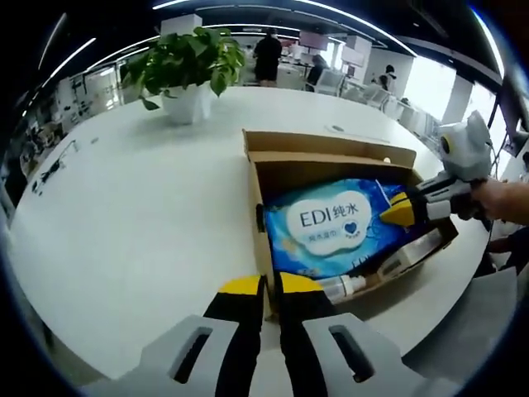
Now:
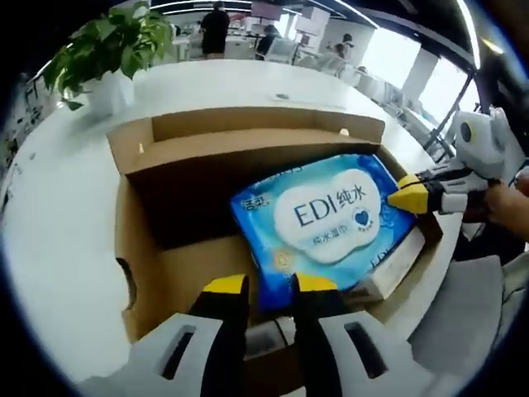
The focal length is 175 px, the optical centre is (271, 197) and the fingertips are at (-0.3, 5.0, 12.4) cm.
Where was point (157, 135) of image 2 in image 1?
[250, 146]
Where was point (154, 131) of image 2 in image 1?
[248, 142]
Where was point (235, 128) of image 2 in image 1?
[300, 150]
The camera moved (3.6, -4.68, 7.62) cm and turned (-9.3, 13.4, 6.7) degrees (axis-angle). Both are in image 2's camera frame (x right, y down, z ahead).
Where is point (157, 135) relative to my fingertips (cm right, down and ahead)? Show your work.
In image 1: (250, 146)
Lens distortion: too large to triangulate
Estimated depth ≈ 20.5 cm
Right of the camera ≈ -16.6 cm
Down from the camera ≈ -9.1 cm
From the fingertips = (right, down, depth) − fingertips = (-16.6, -9.1, 20.5) − (-0.3, 5.0, 12.4) = (-16.3, -14.1, 8.1) cm
Between the fingers? no
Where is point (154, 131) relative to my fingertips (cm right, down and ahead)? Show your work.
In image 1: (248, 142)
Lens distortion: too large to triangulate
Estimated depth ≈ 20.0 cm
Right of the camera ≈ -17.1 cm
Down from the camera ≈ -9.7 cm
From the fingertips = (right, down, depth) − fingertips = (-17.1, -9.7, 20.0) − (-0.3, 5.0, 12.4) = (-16.8, -14.7, 7.6) cm
Between the fingers? no
